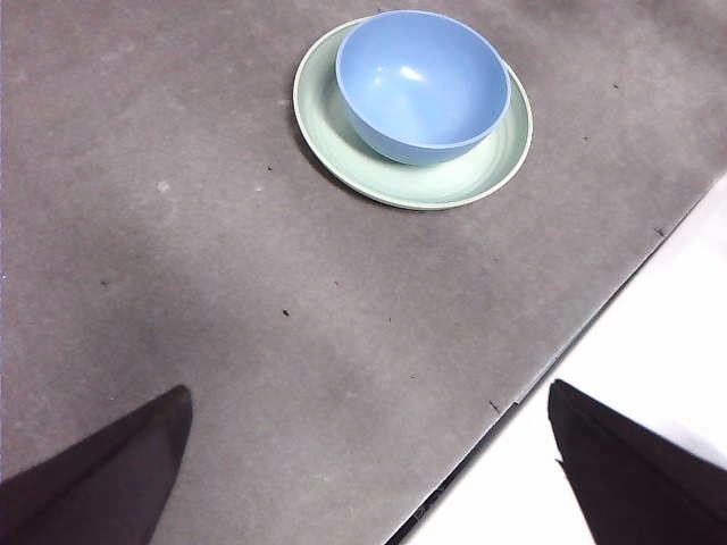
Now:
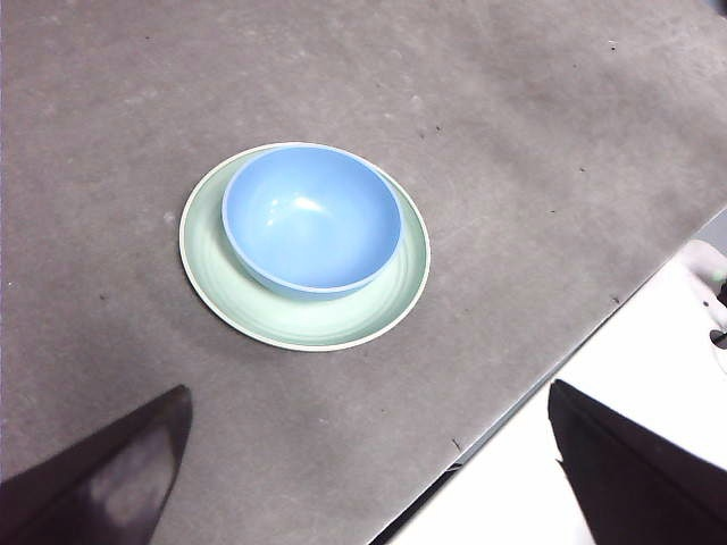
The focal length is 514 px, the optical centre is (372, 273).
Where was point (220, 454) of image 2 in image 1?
[247, 439]
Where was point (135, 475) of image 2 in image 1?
on the gripper
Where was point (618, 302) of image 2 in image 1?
[663, 235]
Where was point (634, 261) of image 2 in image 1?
[678, 187]
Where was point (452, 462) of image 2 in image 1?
[488, 428]
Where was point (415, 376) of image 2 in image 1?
[445, 337]
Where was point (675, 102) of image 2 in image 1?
out of view
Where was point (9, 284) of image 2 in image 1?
[4, 278]
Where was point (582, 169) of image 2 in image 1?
[615, 86]
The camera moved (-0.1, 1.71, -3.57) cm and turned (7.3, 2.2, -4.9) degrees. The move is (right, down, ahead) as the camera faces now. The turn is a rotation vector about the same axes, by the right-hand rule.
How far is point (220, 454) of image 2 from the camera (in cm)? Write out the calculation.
Same point in image 1: (247, 439)
Lens distortion: small
Corrected for the turn = (247, 439) rotated by (-7.3, -2.2, 4.9) degrees = (201, 504)
Shift in y = 504 - 454 = 50 px
Pixels from centre = 504 - 273 = 231 px
Depth = (focal length × move down - pixels from centre × move ahead) / shift = (514 × 1.71 - 231 × (-3.57)) / 50 = (878.94 - (-824.67)) / 50 = 1703.61 / 50 = 34.1 cm
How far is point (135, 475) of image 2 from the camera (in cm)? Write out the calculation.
Same point in image 1: it moves with the camera, so can't triangulate
Depth ≈ 9.9 cm
